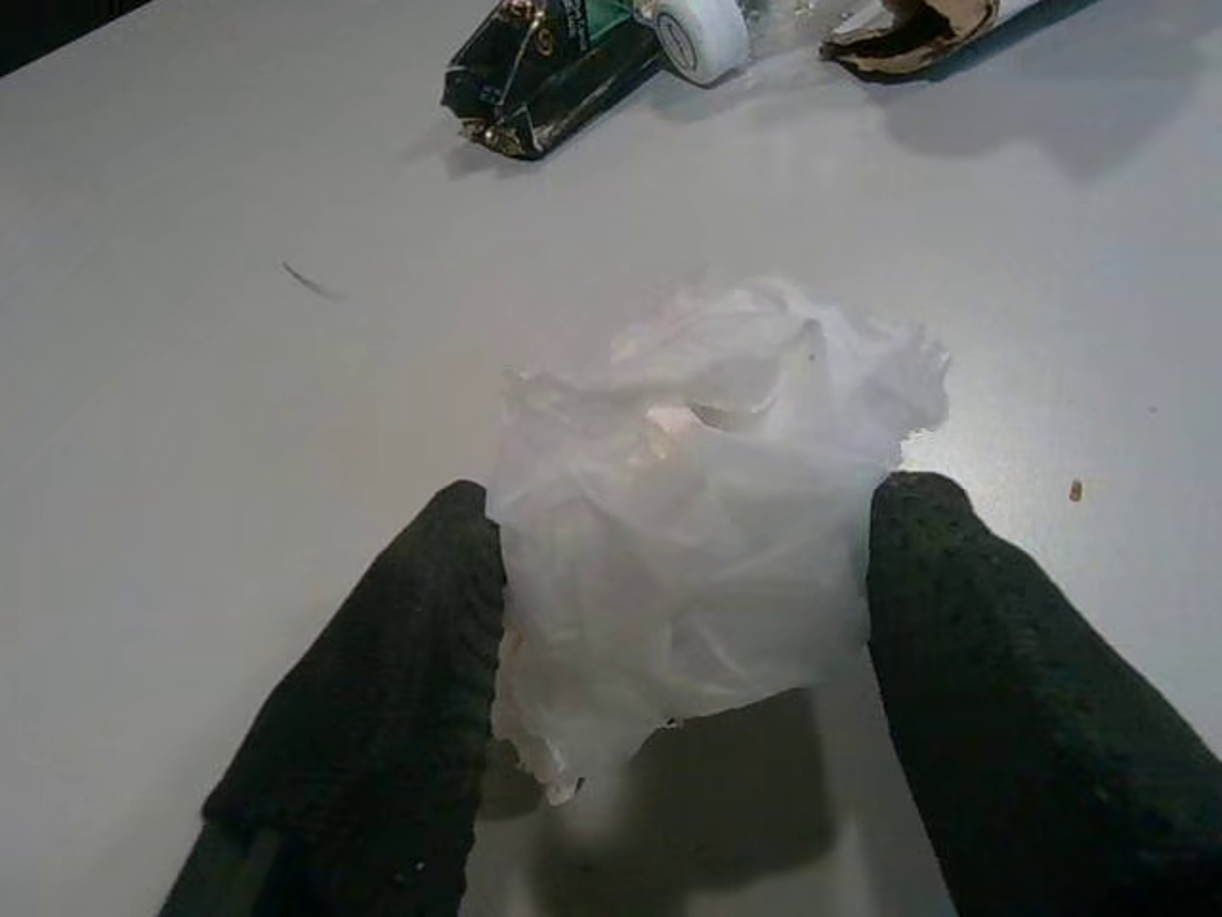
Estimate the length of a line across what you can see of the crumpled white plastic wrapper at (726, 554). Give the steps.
Actual span ≈ 4.7 cm
Edges: (621, 334), (791, 689)
Span in pixels = √((791 − 621)² + (689 − 334)²) = 394 px
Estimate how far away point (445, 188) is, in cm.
24.4
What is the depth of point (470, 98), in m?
0.229
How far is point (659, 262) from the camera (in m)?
0.190
